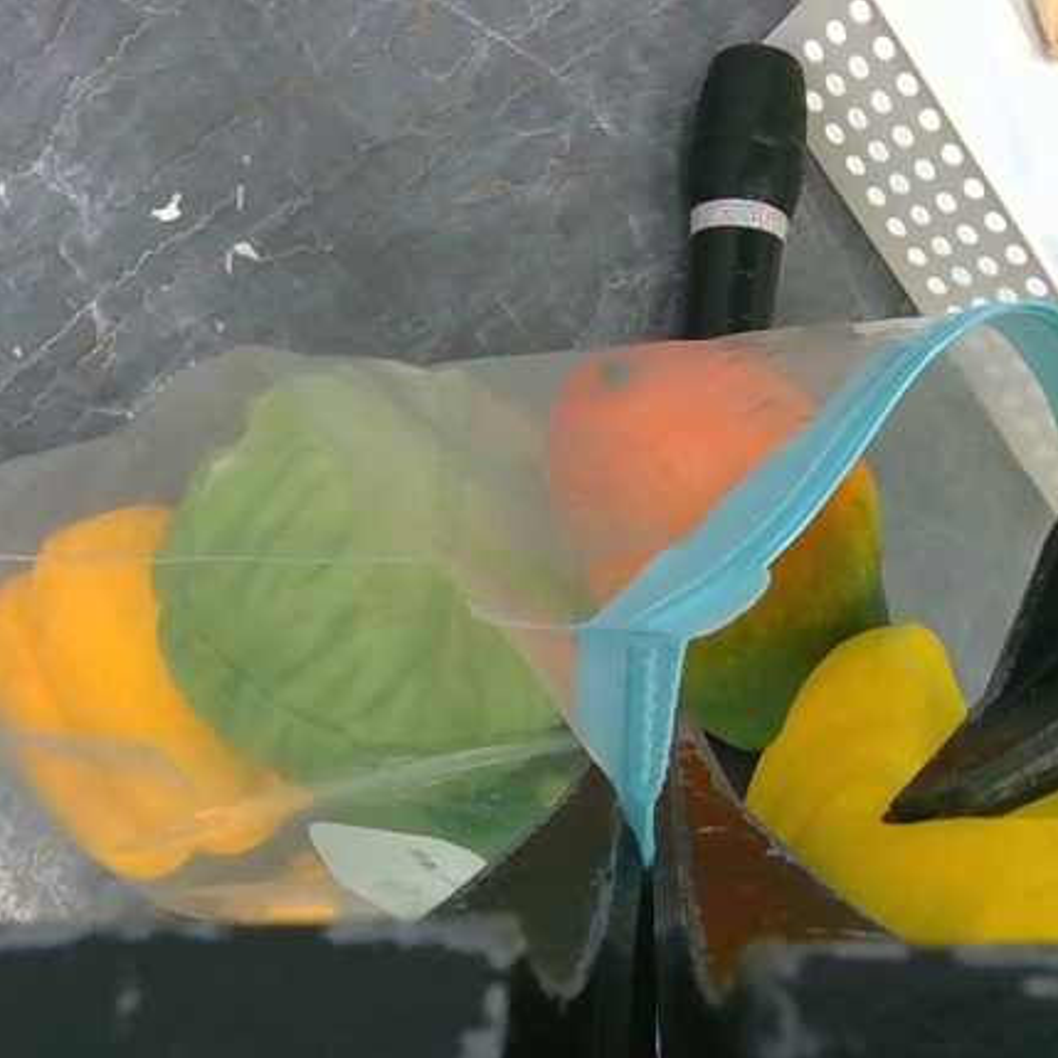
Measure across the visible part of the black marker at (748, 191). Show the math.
Actual size: about 4.4 cm
Edge pixels: (683, 188), (801, 194)
Size in the image = sqrt((801 - 683)^2 + (194 - 188)^2) = 118 px
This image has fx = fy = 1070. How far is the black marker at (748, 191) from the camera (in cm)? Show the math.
Depth = focal length * actual size / size in the image = 1070 * 4.4 / 118 = 39.9 cm
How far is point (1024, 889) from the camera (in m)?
0.103
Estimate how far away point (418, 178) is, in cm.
37.1
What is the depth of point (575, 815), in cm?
10.1
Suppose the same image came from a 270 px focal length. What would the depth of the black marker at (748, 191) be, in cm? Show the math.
Depth = focal length * actual size / size in the image = 270 * 4.4 / 118 = 10.1 cm
